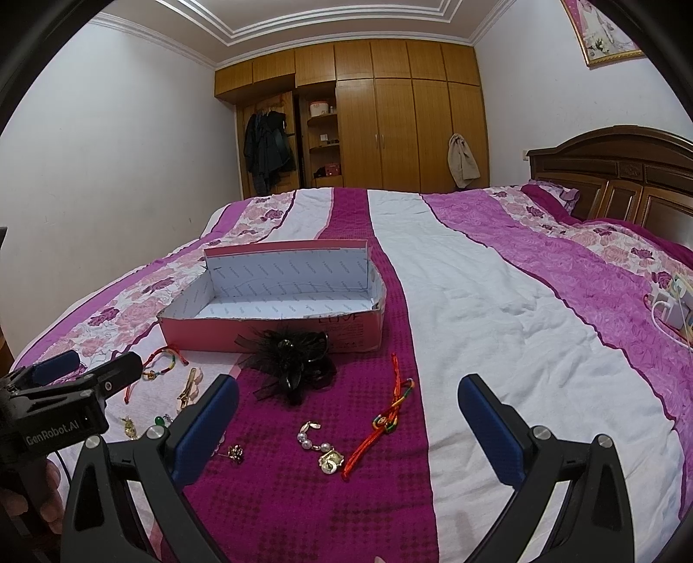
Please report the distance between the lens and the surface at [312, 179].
291.5 centimeters

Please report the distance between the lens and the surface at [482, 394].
8.5 centimeters

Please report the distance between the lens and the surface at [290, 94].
239.9 centimeters

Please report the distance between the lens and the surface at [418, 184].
247.6 centimeters

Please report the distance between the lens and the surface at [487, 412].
7.7 centimeters

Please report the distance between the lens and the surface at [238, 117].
266.1 centimeters

